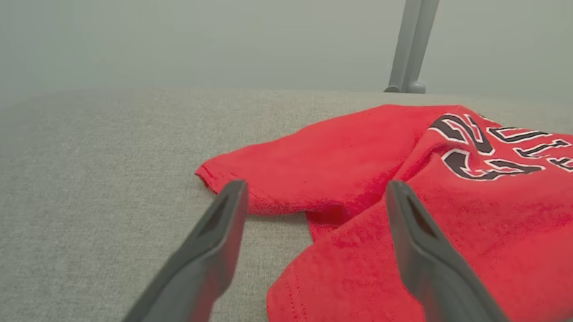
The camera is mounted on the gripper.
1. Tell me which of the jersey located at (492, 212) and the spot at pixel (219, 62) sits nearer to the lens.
the jersey located at (492, 212)
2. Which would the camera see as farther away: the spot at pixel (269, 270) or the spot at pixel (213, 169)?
the spot at pixel (213, 169)
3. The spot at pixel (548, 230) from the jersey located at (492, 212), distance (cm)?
3.8 cm
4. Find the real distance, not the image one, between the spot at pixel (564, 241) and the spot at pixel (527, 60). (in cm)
68.1 cm
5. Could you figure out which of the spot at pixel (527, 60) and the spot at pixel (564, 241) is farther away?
the spot at pixel (527, 60)
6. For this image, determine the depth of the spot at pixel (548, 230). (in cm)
19.0 cm
